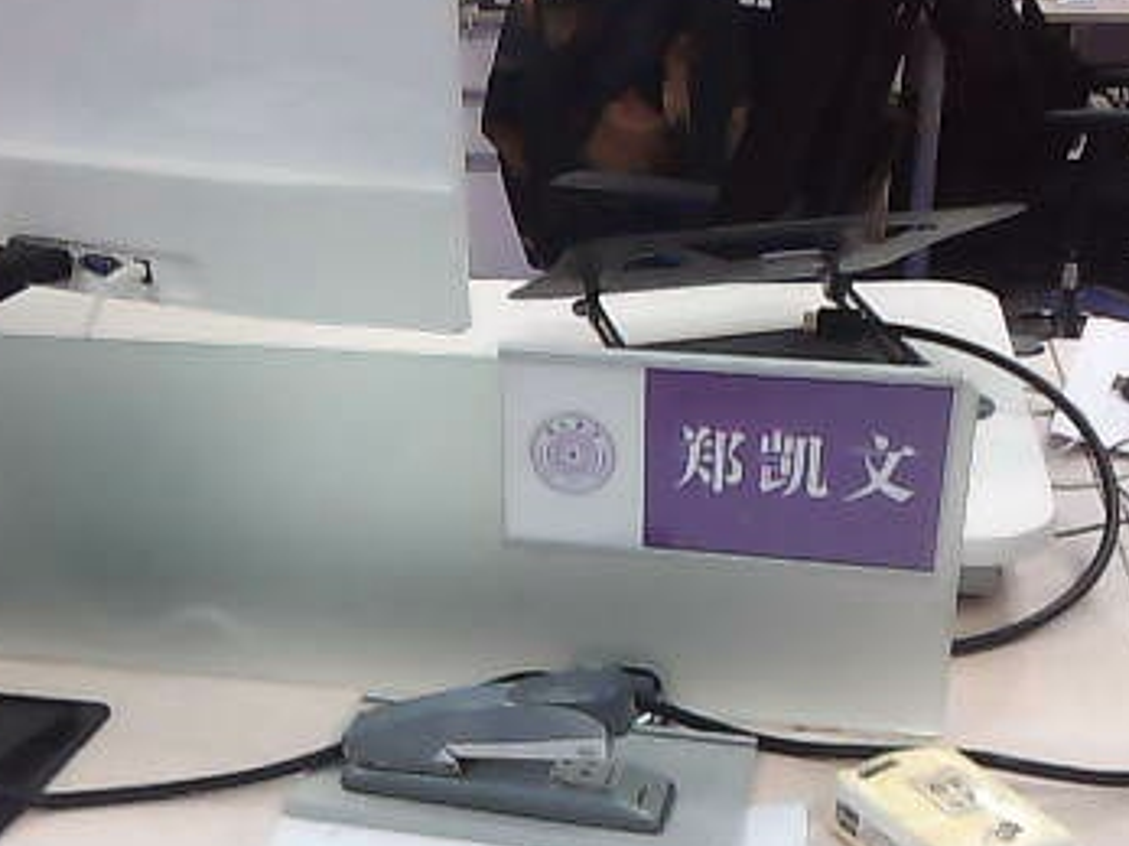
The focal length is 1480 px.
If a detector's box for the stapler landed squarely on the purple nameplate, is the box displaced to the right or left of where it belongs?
Right.
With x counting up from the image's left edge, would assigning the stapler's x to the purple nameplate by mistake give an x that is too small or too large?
Too small.
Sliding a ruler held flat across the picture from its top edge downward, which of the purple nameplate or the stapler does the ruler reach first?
The purple nameplate.
